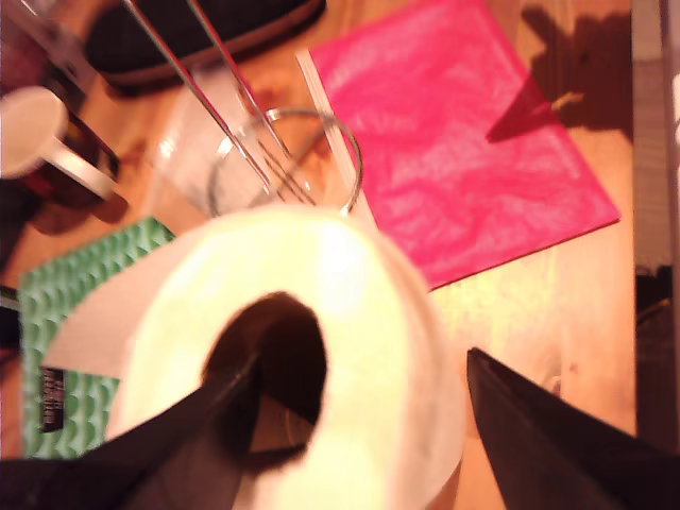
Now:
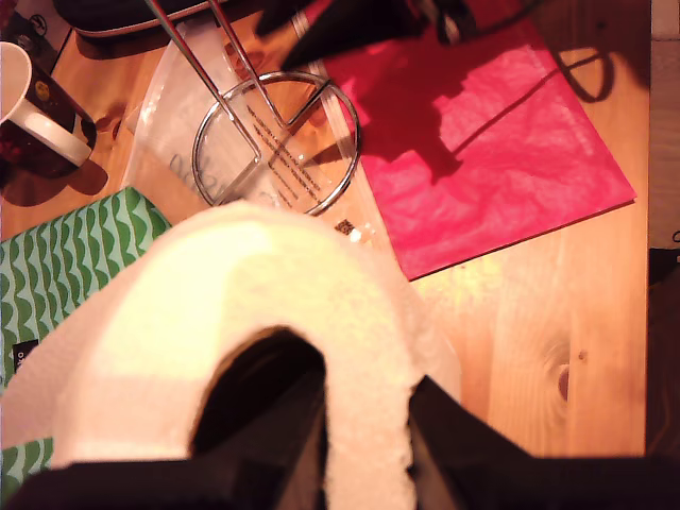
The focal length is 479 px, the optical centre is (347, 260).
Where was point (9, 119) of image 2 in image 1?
[42, 158]
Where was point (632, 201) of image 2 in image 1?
[617, 220]
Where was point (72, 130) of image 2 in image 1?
[98, 165]
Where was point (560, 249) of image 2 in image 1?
[550, 267]
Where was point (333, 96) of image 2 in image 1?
[336, 129]
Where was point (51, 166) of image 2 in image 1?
[78, 199]
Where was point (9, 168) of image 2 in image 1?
[40, 202]
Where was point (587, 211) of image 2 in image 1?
[574, 231]
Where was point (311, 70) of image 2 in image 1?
[316, 106]
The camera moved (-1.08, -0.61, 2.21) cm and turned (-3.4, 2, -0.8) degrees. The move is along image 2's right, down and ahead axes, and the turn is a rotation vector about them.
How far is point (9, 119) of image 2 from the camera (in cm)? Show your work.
Same point in image 1: (42, 158)
Lens distortion: small
With the camera's turn undone = (42, 158) rotated by (3.4, -2, 0.8) degrees = (15, 121)
Parallax in x = 15 - 9 = 6 px, too small to triangulate
Estimated depth ~ 33.9 cm
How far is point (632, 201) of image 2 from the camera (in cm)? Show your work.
Same point in image 1: (617, 220)
Lens distortion: small
With the camera's turn undone = (617, 220) rotated by (3.4, -2, 0.8) degrees = (598, 196)
Parallax in x = 598 - 632 = -34 px
Pixels from centre = 598 - 347 = 251 px
Depth = (focal length * move right - pixels from centre * move ahead) / parallax = (479 * (-1.08) - 251 * 2.21) / (-34) = (-517.32 - 554.71) / (-34) = -1072.03 / (-34) = 31.5 cm
